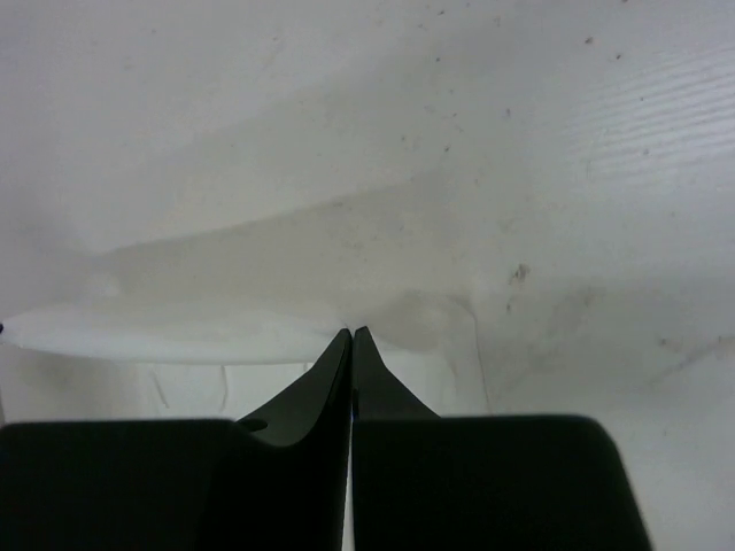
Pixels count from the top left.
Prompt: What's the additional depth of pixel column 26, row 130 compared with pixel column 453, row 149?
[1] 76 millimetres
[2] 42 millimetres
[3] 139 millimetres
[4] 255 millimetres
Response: [4] 255 millimetres

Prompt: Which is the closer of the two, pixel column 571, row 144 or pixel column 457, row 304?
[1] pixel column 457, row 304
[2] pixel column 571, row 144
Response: [2] pixel column 571, row 144

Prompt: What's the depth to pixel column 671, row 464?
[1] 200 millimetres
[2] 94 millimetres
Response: [1] 200 millimetres

